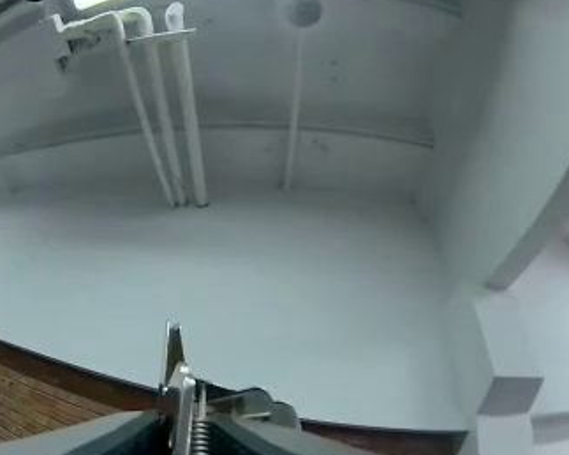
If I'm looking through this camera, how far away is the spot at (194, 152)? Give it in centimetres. 170.8cm
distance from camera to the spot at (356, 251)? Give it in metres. 1.786m
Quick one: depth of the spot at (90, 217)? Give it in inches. 69.6in
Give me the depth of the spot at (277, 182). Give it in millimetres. 2223mm
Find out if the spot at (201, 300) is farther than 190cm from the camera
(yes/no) No
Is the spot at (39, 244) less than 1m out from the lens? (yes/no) No
